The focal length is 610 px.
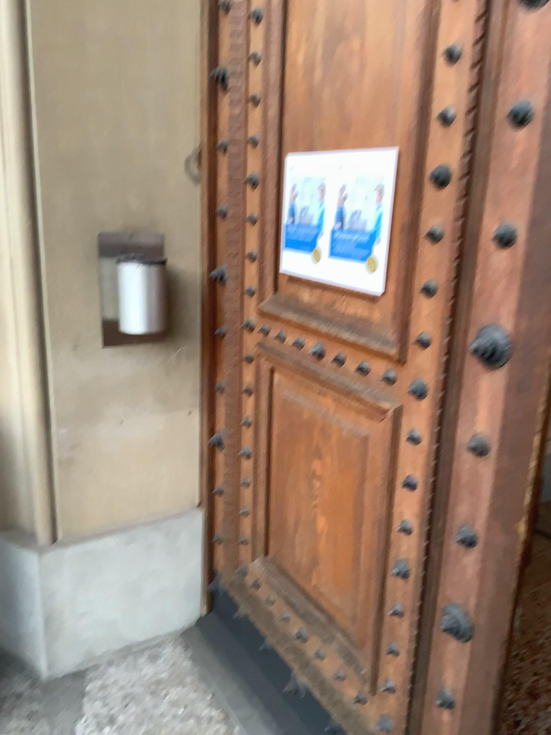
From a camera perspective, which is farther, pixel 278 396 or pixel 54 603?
pixel 54 603

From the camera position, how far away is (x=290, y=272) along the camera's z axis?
163 cm

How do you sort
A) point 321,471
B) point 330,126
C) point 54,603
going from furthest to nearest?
point 54,603, point 321,471, point 330,126

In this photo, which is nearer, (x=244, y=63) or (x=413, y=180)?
(x=413, y=180)

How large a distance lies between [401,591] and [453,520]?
0.26 m

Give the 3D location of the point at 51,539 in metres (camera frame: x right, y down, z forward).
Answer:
(-0.72, 0.58, 1.97)

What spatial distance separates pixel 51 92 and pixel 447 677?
1.73 m

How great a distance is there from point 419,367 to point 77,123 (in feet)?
3.89

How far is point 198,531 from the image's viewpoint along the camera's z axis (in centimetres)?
223

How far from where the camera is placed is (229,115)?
1.76m

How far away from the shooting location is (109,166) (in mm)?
1788

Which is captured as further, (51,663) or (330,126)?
(51,663)

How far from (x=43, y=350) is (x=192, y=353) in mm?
483

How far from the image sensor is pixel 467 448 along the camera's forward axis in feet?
3.73

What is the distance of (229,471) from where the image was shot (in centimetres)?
202

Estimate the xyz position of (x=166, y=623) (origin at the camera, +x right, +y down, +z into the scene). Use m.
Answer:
(-0.40, 0.97, 2.24)

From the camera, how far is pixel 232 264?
185cm

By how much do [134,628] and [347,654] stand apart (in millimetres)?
934

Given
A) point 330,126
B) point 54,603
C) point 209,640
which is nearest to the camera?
point 330,126

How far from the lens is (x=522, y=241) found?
98 cm

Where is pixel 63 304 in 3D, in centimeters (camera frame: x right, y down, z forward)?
(-63, -16, 181)

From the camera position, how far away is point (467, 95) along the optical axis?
101cm

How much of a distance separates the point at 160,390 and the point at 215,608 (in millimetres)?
850
